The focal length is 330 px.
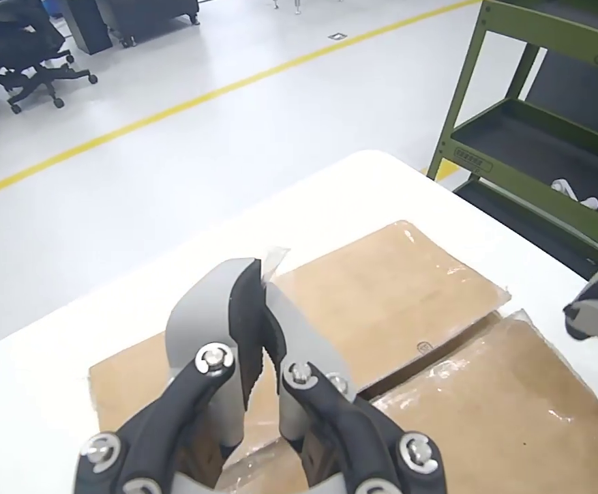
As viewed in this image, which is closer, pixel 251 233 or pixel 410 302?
pixel 410 302

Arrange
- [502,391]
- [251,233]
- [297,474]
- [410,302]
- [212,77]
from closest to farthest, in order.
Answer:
[297,474] < [502,391] < [410,302] < [251,233] < [212,77]

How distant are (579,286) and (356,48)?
8.509 feet

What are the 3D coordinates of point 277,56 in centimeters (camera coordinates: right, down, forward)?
(-16.5, -140.3, 254.1)

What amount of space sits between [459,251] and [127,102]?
2383 mm

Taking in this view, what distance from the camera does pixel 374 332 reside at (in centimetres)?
24.6

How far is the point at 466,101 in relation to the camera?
2052mm

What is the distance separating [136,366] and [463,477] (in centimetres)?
23.4

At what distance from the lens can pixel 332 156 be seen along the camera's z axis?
1719mm

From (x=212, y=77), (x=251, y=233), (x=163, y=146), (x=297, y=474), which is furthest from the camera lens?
(x=212, y=77)

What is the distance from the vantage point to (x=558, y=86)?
1191 mm

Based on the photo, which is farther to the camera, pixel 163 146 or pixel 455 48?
pixel 455 48

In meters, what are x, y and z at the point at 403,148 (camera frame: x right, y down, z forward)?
(0.520, -0.490, 1.755)

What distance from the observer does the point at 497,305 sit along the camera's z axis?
0.26 meters

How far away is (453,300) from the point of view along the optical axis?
0.857 ft

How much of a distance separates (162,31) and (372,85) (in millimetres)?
2152

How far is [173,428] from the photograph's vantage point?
0.222ft

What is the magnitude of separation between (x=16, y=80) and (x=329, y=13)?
101.70 inches

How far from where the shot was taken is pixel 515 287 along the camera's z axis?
1.545ft

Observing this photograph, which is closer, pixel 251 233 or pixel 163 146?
pixel 251 233

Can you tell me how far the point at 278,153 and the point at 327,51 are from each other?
1291 millimetres

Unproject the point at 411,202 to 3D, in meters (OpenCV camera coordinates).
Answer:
(0.189, -0.074, 0.583)

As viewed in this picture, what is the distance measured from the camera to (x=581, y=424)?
0.20m
